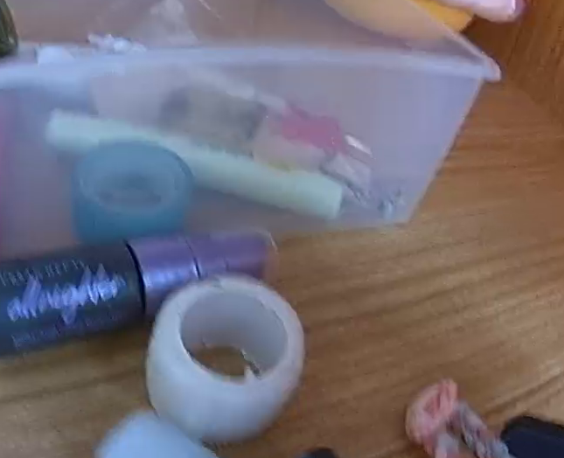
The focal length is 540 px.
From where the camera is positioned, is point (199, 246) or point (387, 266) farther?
point (387, 266)

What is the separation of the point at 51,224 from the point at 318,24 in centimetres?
17.0

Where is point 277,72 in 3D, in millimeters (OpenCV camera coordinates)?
(0, -39, 129)

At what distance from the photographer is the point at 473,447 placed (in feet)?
0.469

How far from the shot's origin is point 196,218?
0.159 meters

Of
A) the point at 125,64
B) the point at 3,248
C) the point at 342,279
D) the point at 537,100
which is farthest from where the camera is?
the point at 537,100

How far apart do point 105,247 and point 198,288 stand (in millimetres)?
27

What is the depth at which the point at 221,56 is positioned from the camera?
120 mm

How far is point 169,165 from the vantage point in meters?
0.138

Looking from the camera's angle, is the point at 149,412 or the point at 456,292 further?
the point at 456,292

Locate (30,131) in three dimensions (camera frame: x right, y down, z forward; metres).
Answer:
(-0.054, -0.023, 0.109)

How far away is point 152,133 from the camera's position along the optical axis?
127mm

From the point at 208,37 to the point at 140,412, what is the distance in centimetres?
22.5

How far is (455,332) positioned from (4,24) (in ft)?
0.706

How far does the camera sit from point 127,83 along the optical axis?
112 mm

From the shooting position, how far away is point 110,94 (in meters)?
0.112

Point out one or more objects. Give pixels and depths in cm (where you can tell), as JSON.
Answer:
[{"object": "purple cap", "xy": [173, 267], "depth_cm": 14.0}, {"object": "band", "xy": [433, 416]}, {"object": "white tape roll", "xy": [224, 361]}]

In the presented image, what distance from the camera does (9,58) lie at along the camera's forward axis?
7.88 inches
